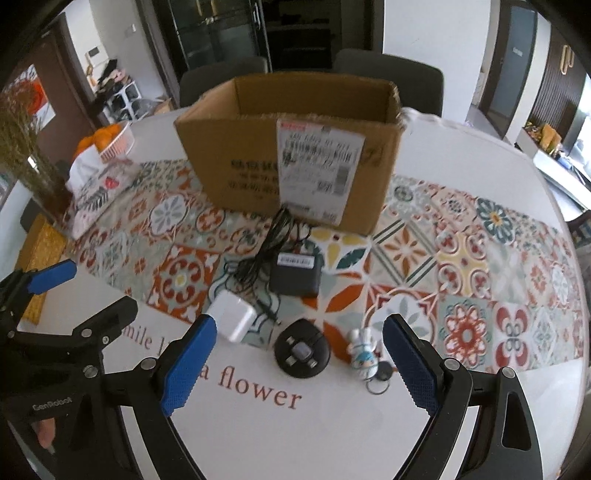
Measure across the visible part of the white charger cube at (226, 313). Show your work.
Physical size ≈ 4.8 cm
Edges: (210, 303), (249, 329)
Size in pixels = √((249 - 210)² + (329 - 303)²) = 47 px
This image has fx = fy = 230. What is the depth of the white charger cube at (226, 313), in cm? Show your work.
Depth = focal length · physical size / size in pixels = 230 · 4.8 / 47 = 23.5 cm
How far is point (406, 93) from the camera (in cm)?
52.6
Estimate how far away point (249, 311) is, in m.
0.221
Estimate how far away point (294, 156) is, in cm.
20.0
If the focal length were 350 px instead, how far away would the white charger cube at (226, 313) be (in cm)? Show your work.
Depth = focal length · physical size / size in pixels = 350 · 4.8 / 47 = 35.7 cm
